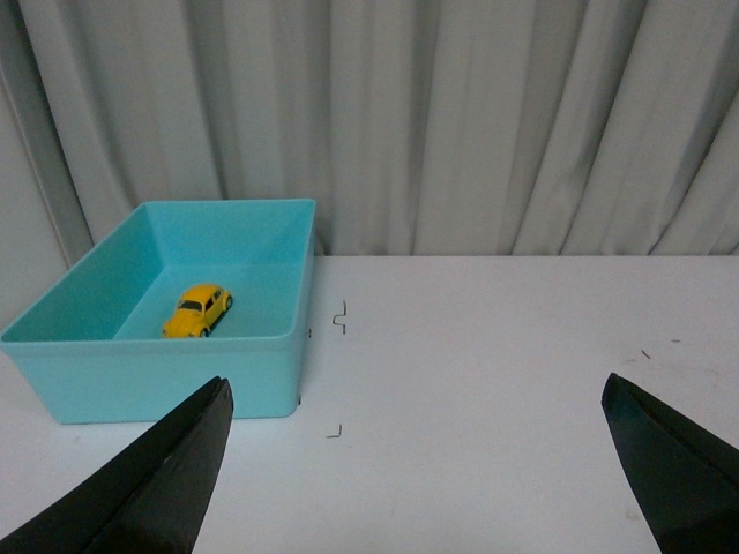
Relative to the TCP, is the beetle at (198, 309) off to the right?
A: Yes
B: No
B
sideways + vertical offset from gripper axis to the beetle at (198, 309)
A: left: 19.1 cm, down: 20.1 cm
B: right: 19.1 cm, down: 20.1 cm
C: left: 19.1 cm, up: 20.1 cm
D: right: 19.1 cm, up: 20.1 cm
A
